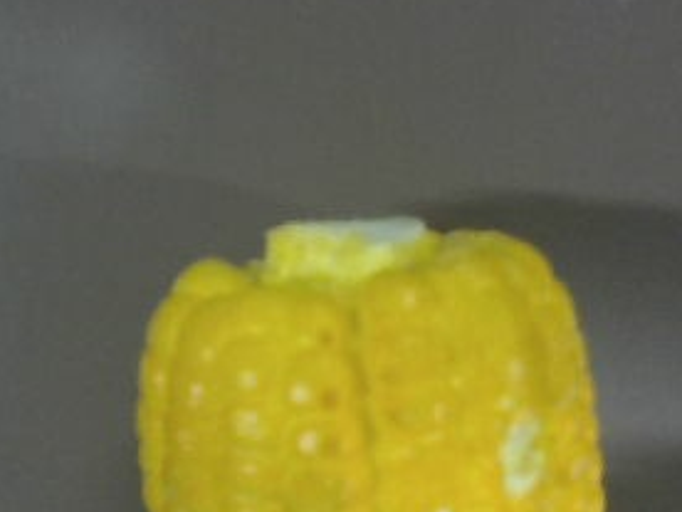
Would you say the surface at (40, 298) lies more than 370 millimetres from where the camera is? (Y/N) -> N
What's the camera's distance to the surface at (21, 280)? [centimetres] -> Approximately 15 centimetres
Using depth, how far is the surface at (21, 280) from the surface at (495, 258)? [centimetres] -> Approximately 7 centimetres
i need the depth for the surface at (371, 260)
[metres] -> Approximately 0.12 metres
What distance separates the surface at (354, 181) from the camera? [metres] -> Approximately 0.15 metres
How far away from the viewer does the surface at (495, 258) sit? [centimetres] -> Approximately 12 centimetres
